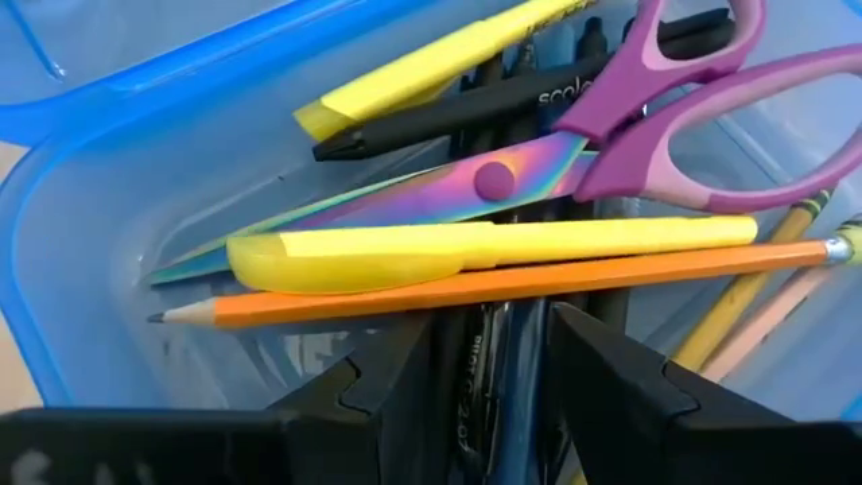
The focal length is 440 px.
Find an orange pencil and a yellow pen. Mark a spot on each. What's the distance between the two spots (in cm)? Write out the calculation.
Orange pencil: pixel (259, 309), depth ≈ 9.0 cm
Yellow pen: pixel (357, 260), depth ≈ 9.0 cm
Difference in the image plane ≈ 2.3 cm
Depth difference = 9.0 - 9.0 = 0.0 cm
Distance = √(difference in the image plane² + depth difference²) = √(2.3² + 0.0²) = 2.3 cm
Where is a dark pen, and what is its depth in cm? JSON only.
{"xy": [447, 115], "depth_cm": 10.9}
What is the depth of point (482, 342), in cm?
10.2
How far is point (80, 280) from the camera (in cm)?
10.8
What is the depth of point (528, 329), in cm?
10.3
